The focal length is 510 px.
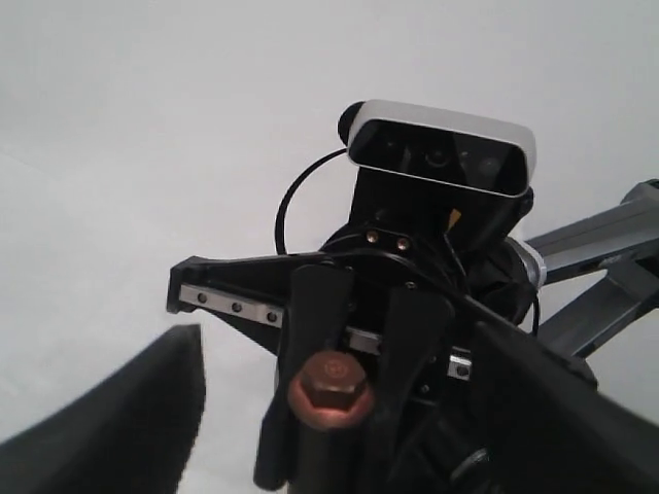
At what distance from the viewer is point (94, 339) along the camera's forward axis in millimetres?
548

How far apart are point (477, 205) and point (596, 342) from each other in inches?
9.00

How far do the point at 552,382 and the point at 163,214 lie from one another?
736mm

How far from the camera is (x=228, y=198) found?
744 mm

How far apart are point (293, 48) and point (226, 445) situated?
468 millimetres

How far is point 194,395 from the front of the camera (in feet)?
0.363

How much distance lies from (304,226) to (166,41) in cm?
31.0

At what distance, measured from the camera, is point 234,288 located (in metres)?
0.195

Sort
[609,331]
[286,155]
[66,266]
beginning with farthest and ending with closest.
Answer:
[286,155] > [66,266] > [609,331]

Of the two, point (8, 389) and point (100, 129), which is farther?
point (100, 129)

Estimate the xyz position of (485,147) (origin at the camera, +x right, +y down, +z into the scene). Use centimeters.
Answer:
(5.4, -2.7, 17.8)

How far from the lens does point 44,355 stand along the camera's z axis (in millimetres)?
505

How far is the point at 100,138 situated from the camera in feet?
2.358

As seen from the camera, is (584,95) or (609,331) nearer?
(609,331)

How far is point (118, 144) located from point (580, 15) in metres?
0.616

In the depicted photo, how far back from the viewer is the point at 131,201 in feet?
2.484

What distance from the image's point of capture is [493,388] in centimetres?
10.3

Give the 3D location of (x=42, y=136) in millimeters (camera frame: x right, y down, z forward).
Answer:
(-405, -125, 723)

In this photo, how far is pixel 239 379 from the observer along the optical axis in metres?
0.595

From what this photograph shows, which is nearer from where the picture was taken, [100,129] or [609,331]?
[609,331]

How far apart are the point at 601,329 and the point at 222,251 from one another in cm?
55.2

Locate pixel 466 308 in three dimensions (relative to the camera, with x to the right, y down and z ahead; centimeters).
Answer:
(5.0, 3.1, 18.8)

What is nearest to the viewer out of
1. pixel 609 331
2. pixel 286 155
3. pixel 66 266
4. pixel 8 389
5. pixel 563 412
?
pixel 563 412
